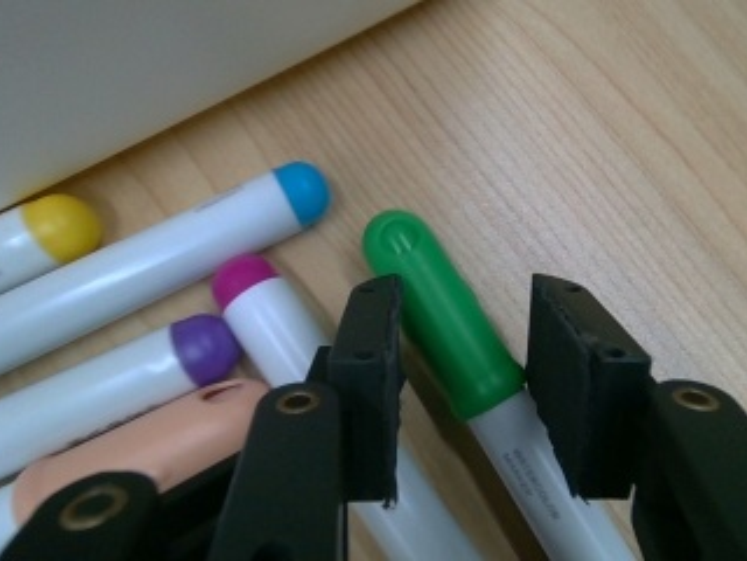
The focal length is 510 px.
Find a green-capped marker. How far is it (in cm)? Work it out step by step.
Location: (449, 326)
Opposite edges: (384, 214), (496, 405)
Size in the image = √((496 − 384)² + (405 − 214)²) = 221 px
Real size ≈ 4.0 cm
Depth = focal length × real size ÷ size in the image = 510 × 4.0 ÷ 221 = 9.2 cm
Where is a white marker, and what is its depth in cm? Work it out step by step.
Location: (43, 314)
Opposite edges: (107, 248), (134, 308)
Size in the image = √((134 − 107)² + (308 − 248)²) = 66 px
Real size ≈ 1.4 cm
Depth = focal length × real size ÷ size in the image = 510 × 1.4 ÷ 66 = 10.8 cm
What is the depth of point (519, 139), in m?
0.132
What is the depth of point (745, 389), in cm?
12.0
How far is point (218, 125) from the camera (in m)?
0.127
